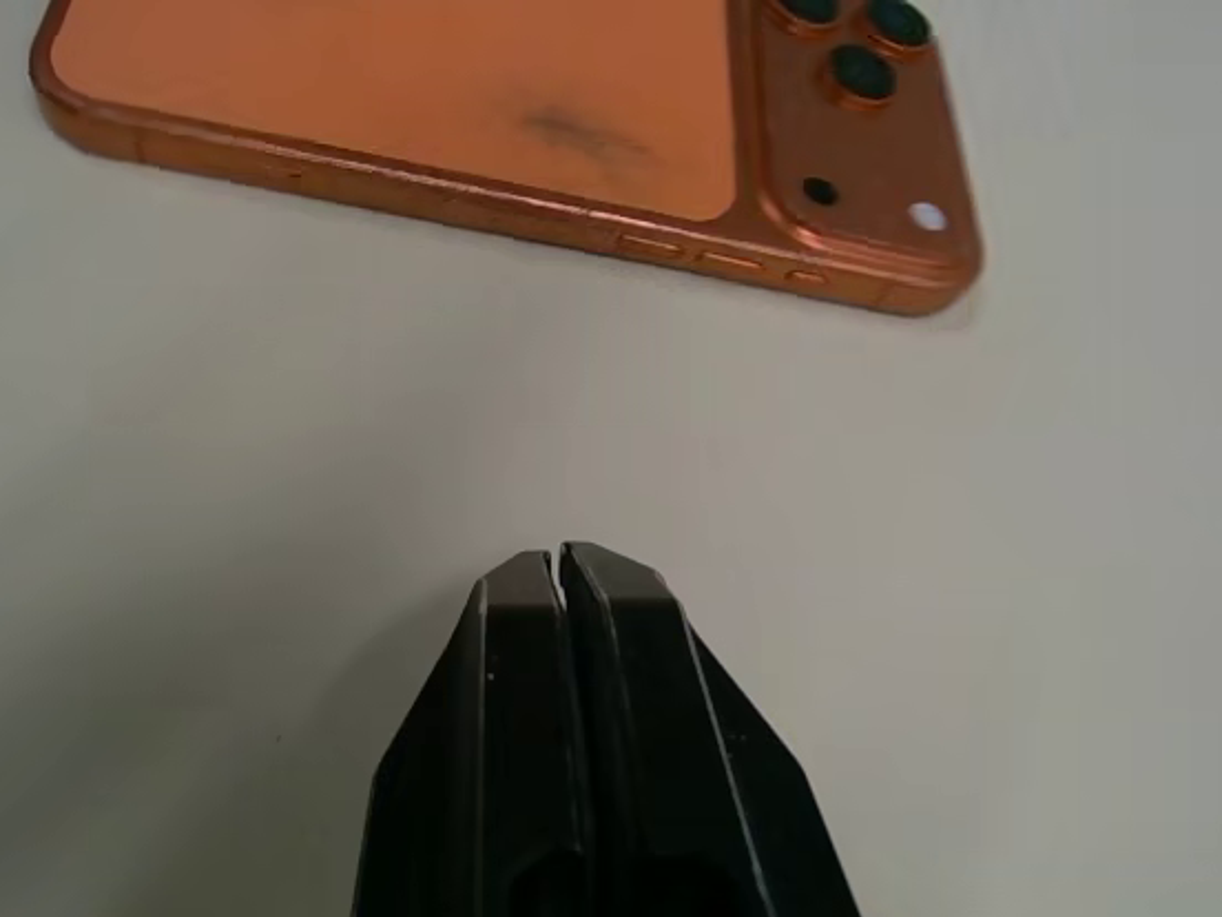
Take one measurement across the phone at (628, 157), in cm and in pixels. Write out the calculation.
Actual size ≈ 15.5 cm
Endpoints: (111, 157), (961, 157)
Size in pixels = 961 − 111 = 850 px
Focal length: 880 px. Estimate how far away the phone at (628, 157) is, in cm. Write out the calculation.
Depth = focal length × actual size / size in pixels = 880 × 15.5 / 850 = 16.0 cm
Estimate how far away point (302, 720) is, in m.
0.111
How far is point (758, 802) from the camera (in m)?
0.061
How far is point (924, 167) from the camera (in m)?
0.164
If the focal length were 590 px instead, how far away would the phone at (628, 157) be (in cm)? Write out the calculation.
Depth = focal length × actual size / size in pixels = 590 × 15.5 / 850 = 10.8 cm
